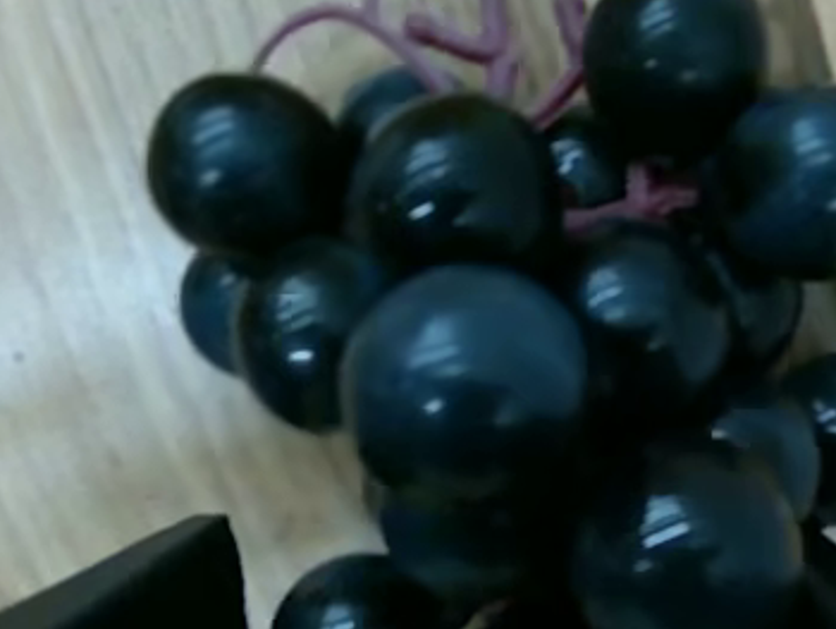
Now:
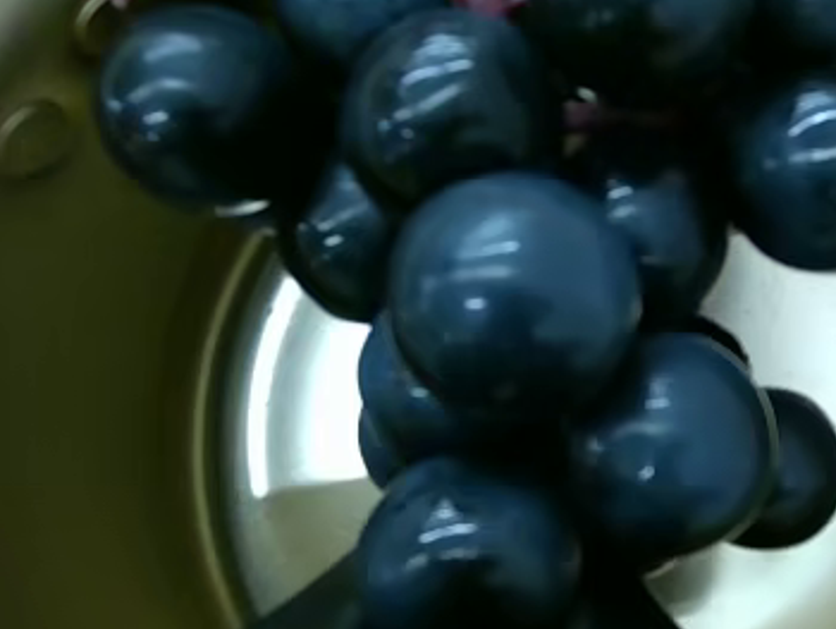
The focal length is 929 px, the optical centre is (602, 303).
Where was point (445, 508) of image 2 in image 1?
moved
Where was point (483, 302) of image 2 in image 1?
moved
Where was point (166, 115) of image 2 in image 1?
moved
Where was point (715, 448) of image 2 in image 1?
moved
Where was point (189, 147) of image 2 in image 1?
on the gripper
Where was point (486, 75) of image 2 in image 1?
moved
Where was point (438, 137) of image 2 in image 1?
moved
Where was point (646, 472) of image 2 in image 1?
moved
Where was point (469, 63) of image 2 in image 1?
moved
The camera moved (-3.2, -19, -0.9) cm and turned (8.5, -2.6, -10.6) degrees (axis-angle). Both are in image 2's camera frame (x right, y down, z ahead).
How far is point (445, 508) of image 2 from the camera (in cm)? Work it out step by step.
Match in image 1: it moved, so can't triangulate
Depth ≈ 8.4 cm
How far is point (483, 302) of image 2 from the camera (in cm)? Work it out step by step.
Match in image 1: it moved, so can't triangulate
Depth ≈ 7.6 cm
